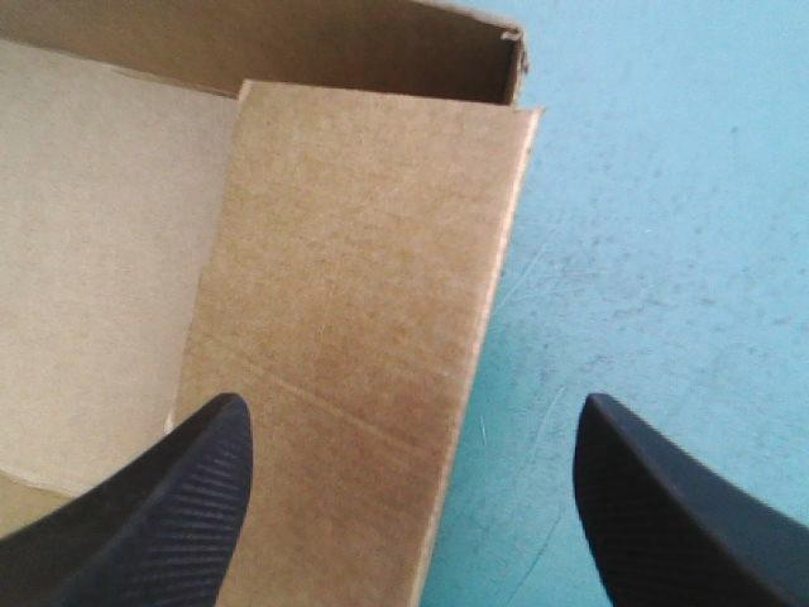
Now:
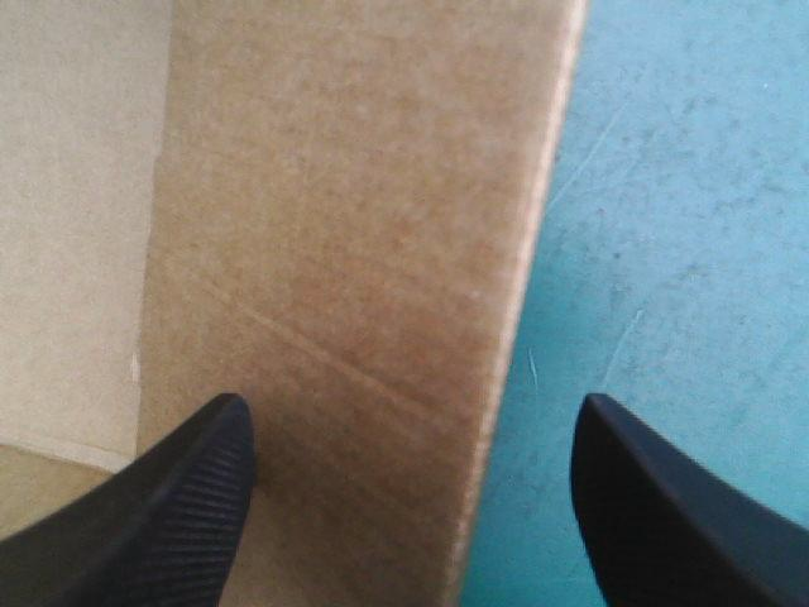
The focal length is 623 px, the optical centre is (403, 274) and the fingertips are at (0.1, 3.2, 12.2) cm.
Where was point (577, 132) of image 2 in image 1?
[517, 255]
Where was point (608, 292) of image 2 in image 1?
[539, 373]
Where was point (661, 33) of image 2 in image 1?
[576, 192]
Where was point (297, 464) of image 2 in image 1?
[314, 489]
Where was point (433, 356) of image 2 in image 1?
[417, 412]
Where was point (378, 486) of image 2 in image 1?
[375, 498]
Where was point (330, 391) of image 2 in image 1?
[342, 437]
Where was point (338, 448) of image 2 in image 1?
[346, 475]
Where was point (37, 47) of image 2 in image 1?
[107, 170]
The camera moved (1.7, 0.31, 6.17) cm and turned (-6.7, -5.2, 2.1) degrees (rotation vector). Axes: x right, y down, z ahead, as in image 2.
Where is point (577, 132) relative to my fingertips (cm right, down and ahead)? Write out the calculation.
Match in image 1: (517, 255)
Lens distortion: small
With the camera's turn undone = (517, 255) rotated by (6.7, 5.2, -2.1) degrees = (576, 175)
Disparity in y = 175 - 132 = 43 px
Pixels from centre = 175 - 274 = -99 px
Depth = (focal length × move down - pixels from centre × move ahead) / disparity = (623 × 0.31 - (-99) × 6.17) / 43 = (193.13 - (-610.83)) / 43 = 803.96 / 43 = 18.7 cm
Right of the camera = (x - centre x) × depth / focal length = (577 - 403) × 18.7 / 623 = 5.2 cm
Down from the camera = (y - centre y) × depth / focal length = (132 - 274) × 18.7 / 623 = -4.3 cm
Offset = (right, down, depth) - fingertips = (5.2, -4.3, 18.7) - (0.1, 3.2, 12.2) = (5.1, -7.5, 6.5) cm
Is that point where the fingertips would close? no
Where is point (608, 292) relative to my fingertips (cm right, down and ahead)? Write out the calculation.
Match in image 1: (539, 373)
Lens distortion: small
With the camera's turn undone = (539, 373) rotated by (6.7, 5.2, -2.1) degrees = (600, 295)
Disparity in x = 600 - 608 = -8 px, too small to triangulate
Estimated depth ≈ 19.4 cm
Right of the camera = (x - centre x) × depth / focal length = (608 - 403) × 19.4 / 623 = 6.4 cm
Down from the camera = (y - centre y) × depth / focal length = (292 - 274) × 19.4 / 623 = 0.6 cm
Offset = (right, down, depth) - fingertips = (6.4, 0.6, 19.4) - (0.1, 3.2, 12.2) = (6.3, -2.6, 7.2) cm
Is that point where the fingertips would close? no
